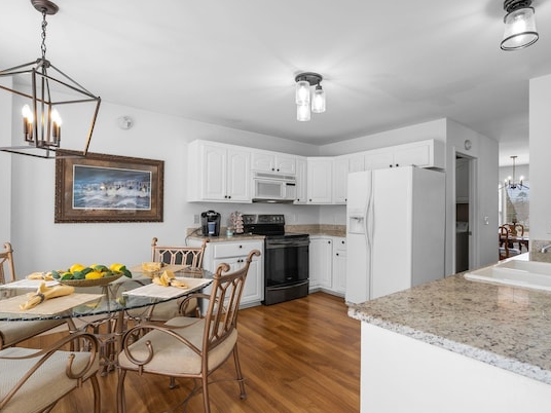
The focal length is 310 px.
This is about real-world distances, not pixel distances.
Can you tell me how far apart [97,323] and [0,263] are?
790mm

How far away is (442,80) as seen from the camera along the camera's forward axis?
2.77 meters

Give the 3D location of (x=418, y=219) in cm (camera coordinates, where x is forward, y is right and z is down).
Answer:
(341, 160, 14)

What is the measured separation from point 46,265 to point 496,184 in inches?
247

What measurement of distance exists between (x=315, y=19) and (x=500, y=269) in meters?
1.93

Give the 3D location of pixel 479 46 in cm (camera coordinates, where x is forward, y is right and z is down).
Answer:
(217, 145, -113)

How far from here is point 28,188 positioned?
10.5 ft

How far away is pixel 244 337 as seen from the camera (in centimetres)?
305

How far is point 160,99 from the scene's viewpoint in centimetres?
346

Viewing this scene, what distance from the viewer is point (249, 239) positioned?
4001 mm

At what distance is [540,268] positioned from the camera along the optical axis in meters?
1.98

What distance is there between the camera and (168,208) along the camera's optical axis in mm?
3975

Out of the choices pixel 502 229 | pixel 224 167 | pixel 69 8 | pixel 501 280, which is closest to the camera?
pixel 501 280

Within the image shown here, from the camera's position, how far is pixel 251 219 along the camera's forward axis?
4.64 m

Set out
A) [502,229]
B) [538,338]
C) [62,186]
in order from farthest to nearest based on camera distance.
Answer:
[502,229]
[62,186]
[538,338]

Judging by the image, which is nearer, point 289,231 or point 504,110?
point 504,110

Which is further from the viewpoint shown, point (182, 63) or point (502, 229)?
point (502, 229)

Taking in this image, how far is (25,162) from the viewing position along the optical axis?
3.19 meters

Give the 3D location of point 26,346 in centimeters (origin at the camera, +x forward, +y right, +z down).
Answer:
(284, -217, 123)

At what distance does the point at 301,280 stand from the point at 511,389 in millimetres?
3728

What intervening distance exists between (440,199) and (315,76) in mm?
2239

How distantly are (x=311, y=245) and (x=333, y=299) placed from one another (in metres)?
0.85
